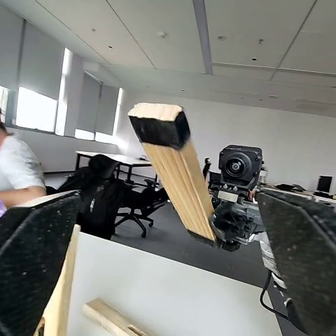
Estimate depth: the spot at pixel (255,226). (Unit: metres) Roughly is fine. 0.22 metres
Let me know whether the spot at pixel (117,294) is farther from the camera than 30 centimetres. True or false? true
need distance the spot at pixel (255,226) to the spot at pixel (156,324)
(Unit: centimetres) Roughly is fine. 31 centimetres
